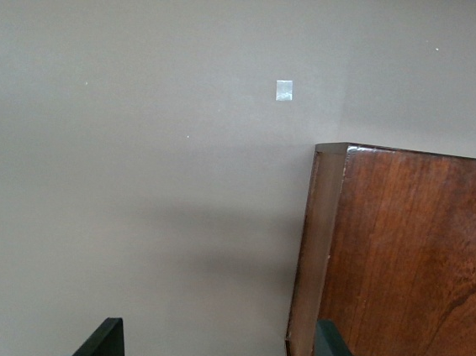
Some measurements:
**Give me the side offset to the box at pixel (413,268), measured from the fingertips.**
7.1 in to the right

**fingertips to the box at pixel (413,268), forward component along the tool axis only?**
6.1 in

